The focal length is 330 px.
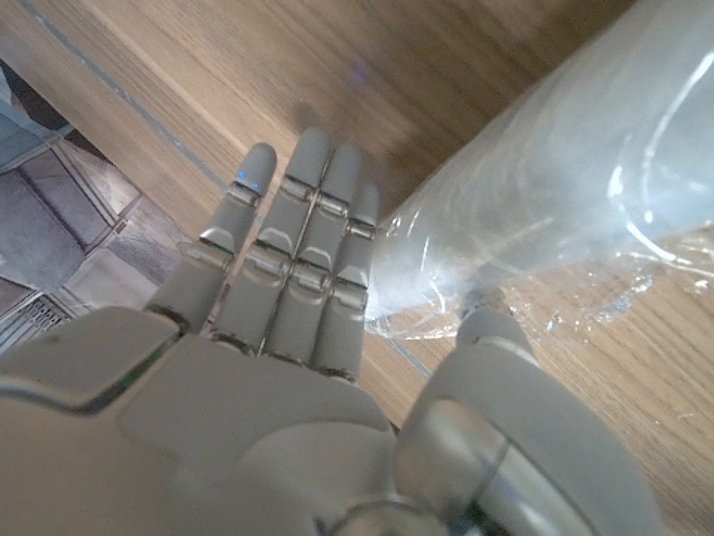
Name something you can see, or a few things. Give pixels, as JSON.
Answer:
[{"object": "cling film roll", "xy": [586, 177]}]

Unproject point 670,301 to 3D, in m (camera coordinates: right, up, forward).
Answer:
(0.112, -0.012, 0.132)

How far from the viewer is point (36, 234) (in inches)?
18.40

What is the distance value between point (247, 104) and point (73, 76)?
0.311 metres

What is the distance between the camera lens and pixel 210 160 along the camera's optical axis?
11.24 inches

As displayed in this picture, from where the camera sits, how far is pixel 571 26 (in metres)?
0.096

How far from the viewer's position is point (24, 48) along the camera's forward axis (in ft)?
1.273

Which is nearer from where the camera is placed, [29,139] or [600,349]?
[600,349]

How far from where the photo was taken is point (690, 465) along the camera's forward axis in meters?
0.192

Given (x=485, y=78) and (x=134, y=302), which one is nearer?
(x=485, y=78)

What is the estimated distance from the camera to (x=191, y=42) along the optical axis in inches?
7.54

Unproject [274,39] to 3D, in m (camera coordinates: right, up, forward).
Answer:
(-0.039, 0.099, 0.155)

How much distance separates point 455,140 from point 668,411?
160 mm

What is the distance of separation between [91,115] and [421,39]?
0.491 metres

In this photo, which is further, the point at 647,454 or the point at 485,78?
the point at 647,454

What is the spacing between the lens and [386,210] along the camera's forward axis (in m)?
0.192

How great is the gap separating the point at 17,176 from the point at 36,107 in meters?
0.133

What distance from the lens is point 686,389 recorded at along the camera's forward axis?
0.516ft
